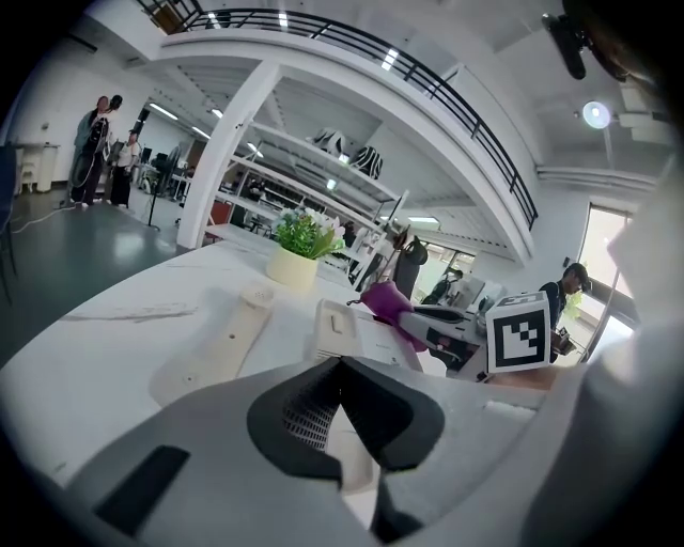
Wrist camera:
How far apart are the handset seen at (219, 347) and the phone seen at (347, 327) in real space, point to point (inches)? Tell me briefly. Close to 5.8 inches.
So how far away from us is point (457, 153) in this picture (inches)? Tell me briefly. Point (457, 153) sits about 55.3 inches away.
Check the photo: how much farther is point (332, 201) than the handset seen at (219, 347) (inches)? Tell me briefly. Approximately 57.4 inches.
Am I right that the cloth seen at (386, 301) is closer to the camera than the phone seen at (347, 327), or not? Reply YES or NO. NO
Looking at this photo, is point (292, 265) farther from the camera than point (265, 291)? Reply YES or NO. YES
